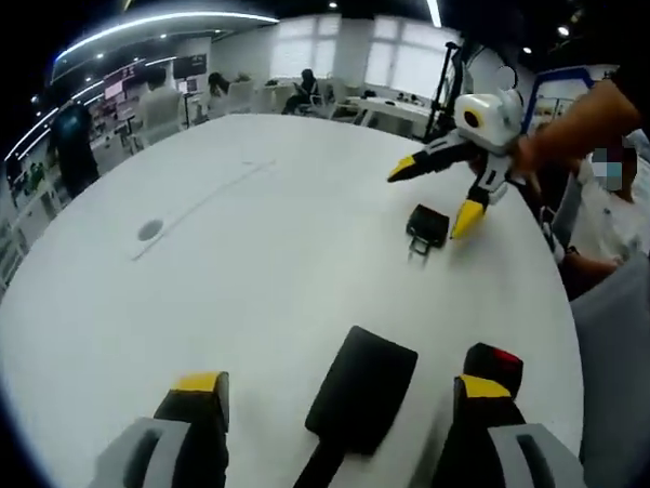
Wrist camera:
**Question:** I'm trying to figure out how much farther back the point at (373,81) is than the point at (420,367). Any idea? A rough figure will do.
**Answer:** 3.58 metres

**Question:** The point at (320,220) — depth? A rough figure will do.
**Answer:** 0.27 metres

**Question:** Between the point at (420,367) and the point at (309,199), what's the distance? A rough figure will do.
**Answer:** 0.24 metres

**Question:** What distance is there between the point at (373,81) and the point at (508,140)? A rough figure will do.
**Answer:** 4.81 metres

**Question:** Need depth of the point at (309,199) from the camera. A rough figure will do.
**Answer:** 0.31 metres

